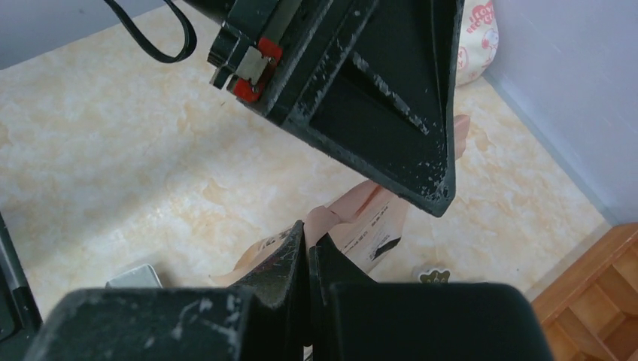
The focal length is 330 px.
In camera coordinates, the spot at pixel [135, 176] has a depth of 44 cm.
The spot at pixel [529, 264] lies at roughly 44 cm from the camera.
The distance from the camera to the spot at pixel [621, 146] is 42 cm.
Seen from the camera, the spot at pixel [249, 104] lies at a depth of 10 cm.
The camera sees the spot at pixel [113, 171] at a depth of 44 cm.
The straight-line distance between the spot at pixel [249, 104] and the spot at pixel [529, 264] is 48 cm.
